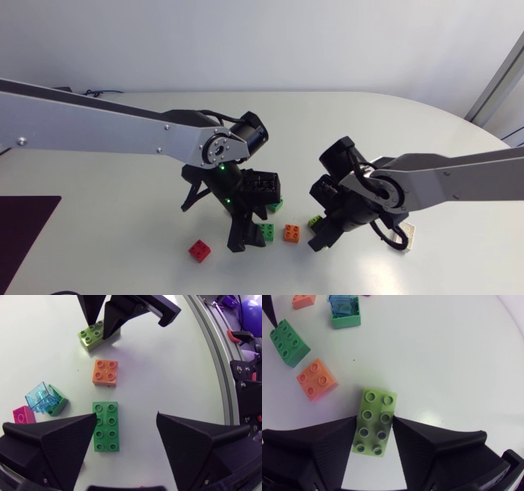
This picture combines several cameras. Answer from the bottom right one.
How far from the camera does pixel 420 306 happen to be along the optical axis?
148mm

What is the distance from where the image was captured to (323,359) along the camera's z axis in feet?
0.388

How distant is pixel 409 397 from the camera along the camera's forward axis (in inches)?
5.34

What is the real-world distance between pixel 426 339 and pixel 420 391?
0.067m

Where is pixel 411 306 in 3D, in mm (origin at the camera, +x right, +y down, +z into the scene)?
(30, -123, 145)

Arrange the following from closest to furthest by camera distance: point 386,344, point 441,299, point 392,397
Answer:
point 392,397 → point 386,344 → point 441,299

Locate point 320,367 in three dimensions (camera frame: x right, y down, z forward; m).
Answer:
(-0.067, -0.023, 0.099)

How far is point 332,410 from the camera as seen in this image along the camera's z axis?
0.387ft

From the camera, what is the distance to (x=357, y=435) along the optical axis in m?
0.104

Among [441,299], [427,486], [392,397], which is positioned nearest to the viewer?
[427,486]

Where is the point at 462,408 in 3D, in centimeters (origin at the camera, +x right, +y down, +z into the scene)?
(9.6, 2.2, 15.1)

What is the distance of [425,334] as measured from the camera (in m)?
0.145

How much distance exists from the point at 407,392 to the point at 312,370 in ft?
0.328

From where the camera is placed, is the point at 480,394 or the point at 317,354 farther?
the point at 480,394

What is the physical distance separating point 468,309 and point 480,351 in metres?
0.097

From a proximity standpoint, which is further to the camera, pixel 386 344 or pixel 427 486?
pixel 386 344

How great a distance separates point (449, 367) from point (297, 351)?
183 mm

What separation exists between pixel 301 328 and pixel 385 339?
0.115 m

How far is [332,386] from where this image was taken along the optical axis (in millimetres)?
108

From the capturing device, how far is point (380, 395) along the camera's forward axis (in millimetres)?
110

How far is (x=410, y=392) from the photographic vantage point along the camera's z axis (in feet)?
0.447

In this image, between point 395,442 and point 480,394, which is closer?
point 395,442

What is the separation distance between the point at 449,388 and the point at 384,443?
0.102 meters
